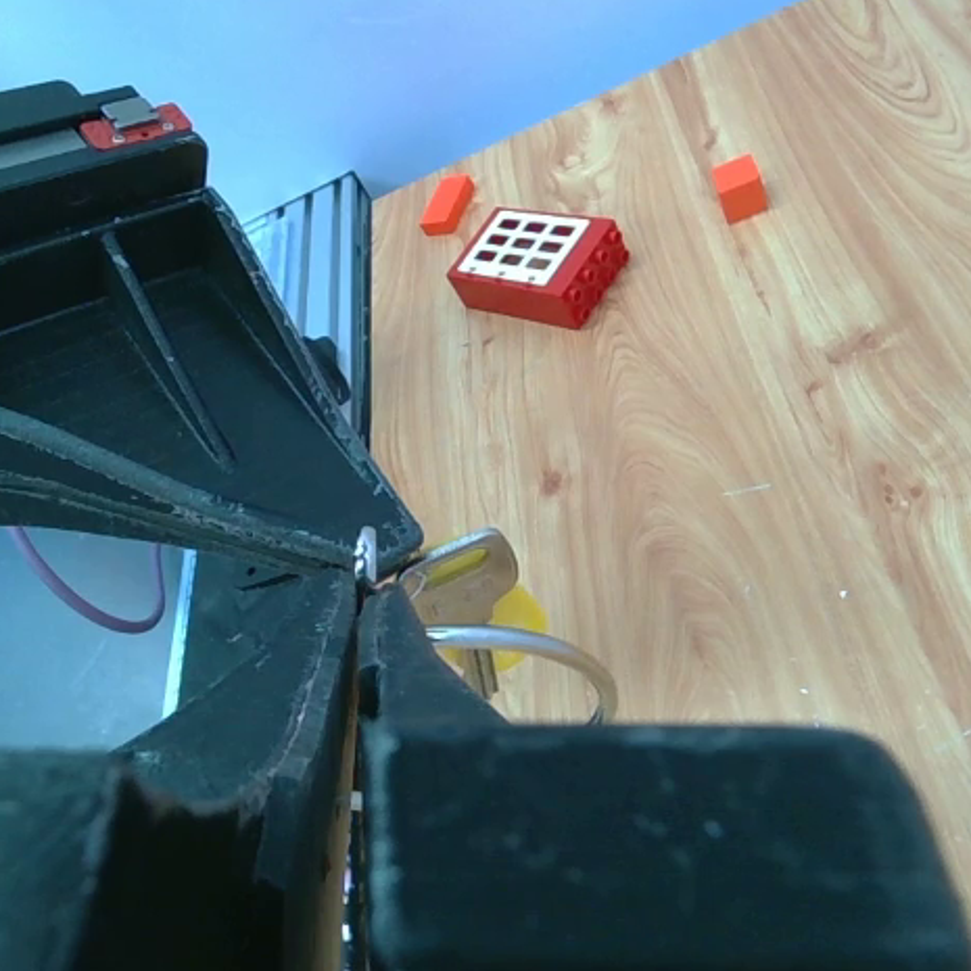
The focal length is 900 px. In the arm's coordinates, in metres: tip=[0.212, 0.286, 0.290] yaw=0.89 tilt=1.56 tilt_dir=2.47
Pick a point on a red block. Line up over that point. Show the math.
Red block: pixel (533, 272)
Spot straight below the gripper: (701, 939)
Error right in the image: about -0.019 m
Error up in the image: about 0.371 m
Image right, in the arm's axes = (cos(yaw), sin(yaw)) = (cos(0.89), sin(0.89)) = (0.629, 0.777)
Image up, in the arm's axes = (-sin(yaw), cos(yaw)) = (-0.777, 0.629)
Move = error right * image right + error up * image up = -0.019 * (0.629, 0.777) + 0.371 * (-0.777, 0.629) = (-0.300, 0.219) m
Goal = tip + move = (0.212, 0.286) + (-0.300, 0.219) = (-0.088, 0.505) m
Distance to move = sqrt((-0.300)^2 + 0.219^2) = 0.371 m
Already lined up (within 0.02 m)? 0.371 >= 0.02, so no
